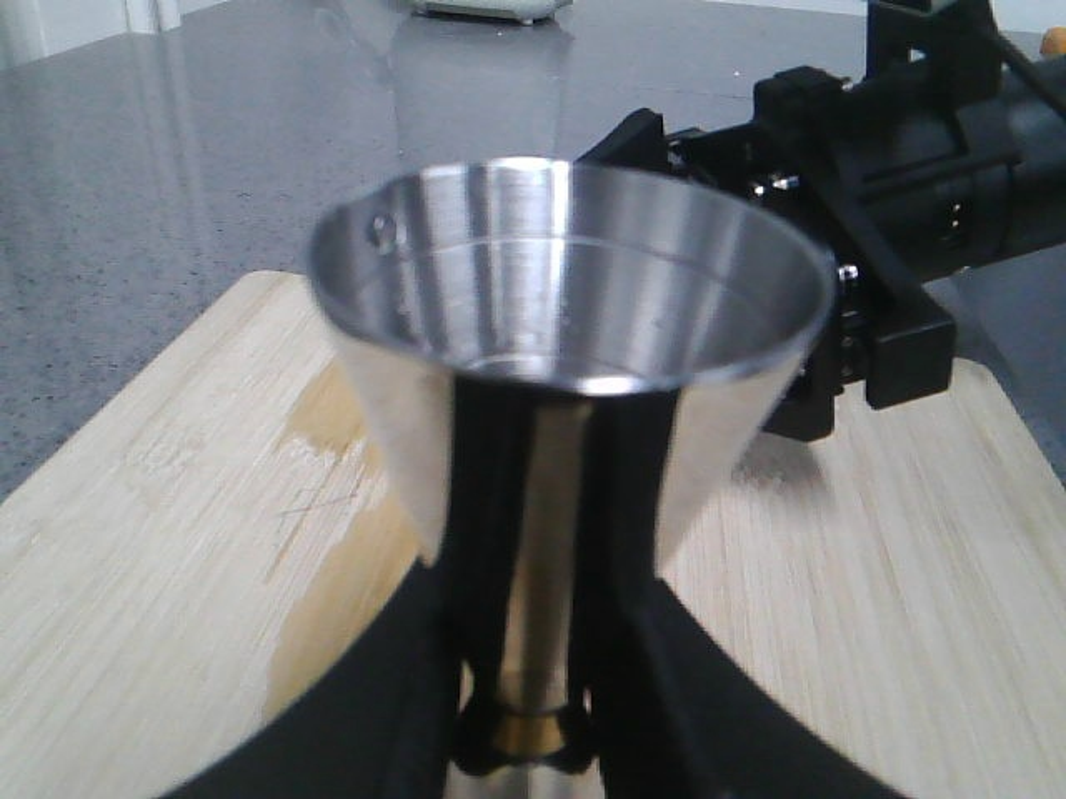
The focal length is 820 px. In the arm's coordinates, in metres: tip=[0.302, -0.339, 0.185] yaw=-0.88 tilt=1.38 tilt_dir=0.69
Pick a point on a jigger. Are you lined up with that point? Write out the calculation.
Jigger: pixel (568, 340)
Spot straight below the gripper: (531, 599)
Offset right in the image ≈ 0.003 m
Offset up in the image ≈ 0.009 m
Image right, in the arm's axes = (cos(yaw), sin(yaw)) = (cos(-0.88), sin(-0.88)) = (0.637, -0.771)
Image up, in the arm's axes = (-sin(yaw), cos(yaw)) = (0.771, 0.637)
Move = offset right · image right + offset up · image up = 0.003 · (0.637, -0.771) + 0.009 · (0.771, 0.637) = (0.009, 0.003) m
Goal = tip + move = (0.302, -0.339) + (0.009, 0.003) = (0.311, -0.336) m
Distance to move = √(0.009² + 0.003²) = 0.009 m
Lined up (within 0.02 m)? 0.009 < 0.02, so yes
